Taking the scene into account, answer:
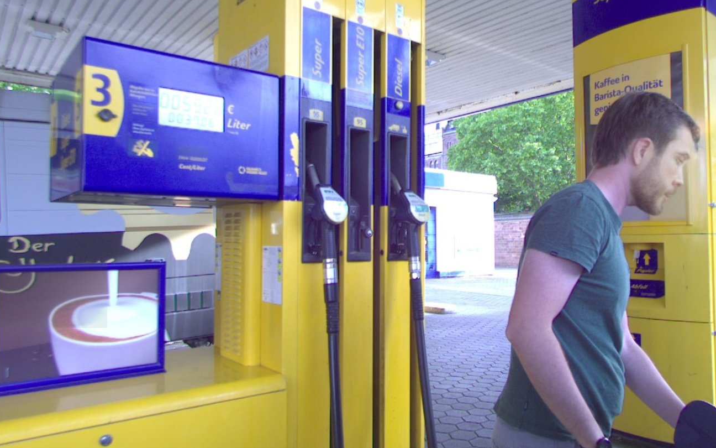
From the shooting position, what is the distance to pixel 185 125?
51.2 inches

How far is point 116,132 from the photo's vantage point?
1.25m

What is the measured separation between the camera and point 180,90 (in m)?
1.28

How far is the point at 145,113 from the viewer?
124 centimetres

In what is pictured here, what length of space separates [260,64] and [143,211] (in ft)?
13.2

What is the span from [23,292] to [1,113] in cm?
141

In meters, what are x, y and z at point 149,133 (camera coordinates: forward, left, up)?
(1.20, 0.44, 0.19)

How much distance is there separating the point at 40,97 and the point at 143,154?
4348 mm

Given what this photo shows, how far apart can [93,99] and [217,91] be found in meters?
0.29

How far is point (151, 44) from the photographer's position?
1.25 meters

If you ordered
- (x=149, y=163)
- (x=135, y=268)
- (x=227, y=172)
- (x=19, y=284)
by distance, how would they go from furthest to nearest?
(x=135, y=268) > (x=19, y=284) > (x=227, y=172) > (x=149, y=163)

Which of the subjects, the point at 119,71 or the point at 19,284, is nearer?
the point at 119,71

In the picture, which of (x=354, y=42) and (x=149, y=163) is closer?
(x=149, y=163)

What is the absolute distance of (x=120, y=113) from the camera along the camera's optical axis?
1.33 m

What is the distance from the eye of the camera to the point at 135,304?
5023 millimetres

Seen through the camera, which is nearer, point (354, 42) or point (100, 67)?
point (100, 67)

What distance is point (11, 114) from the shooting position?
15.3ft

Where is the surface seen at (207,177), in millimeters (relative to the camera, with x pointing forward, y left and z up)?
(1514, 404, 123)

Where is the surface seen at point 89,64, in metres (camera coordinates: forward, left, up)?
(1.34, 0.63, 0.37)

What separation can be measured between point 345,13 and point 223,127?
0.46 metres

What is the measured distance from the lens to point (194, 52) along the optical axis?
130 cm

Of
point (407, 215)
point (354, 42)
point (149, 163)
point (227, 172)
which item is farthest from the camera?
point (354, 42)

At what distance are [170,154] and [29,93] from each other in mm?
4125
